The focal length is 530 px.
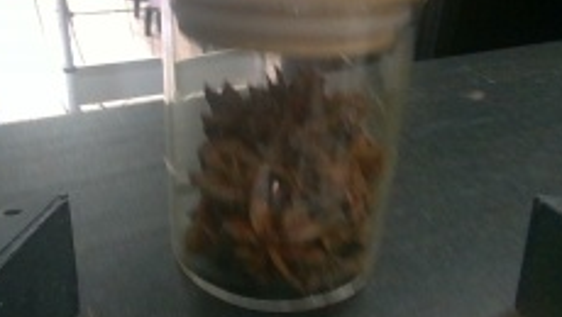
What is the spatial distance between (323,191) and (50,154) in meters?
0.14

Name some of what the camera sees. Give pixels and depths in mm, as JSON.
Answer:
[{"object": "jar", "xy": [284, 137], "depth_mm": 123}]

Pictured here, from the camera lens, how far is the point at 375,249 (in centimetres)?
15.7

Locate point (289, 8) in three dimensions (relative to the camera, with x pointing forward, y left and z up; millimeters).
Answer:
(110, -2, 30)

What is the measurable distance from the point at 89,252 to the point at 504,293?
124 millimetres

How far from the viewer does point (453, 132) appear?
0.860ft

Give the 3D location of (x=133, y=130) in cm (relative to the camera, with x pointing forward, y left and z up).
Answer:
(24.4, 6.9, 1.3)

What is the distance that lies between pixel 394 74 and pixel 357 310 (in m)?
0.06

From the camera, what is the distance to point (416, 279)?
15.8 cm

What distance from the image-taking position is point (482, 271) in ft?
0.54

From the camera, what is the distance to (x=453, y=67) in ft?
1.23

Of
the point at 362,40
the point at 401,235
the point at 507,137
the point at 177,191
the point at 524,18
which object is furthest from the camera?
the point at 524,18

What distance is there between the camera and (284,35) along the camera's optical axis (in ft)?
0.37

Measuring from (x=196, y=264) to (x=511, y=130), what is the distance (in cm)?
18.9

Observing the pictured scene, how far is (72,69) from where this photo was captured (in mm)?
1745

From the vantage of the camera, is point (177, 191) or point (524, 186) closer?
point (177, 191)

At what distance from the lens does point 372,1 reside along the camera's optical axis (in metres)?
0.11

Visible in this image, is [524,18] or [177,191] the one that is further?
[524,18]
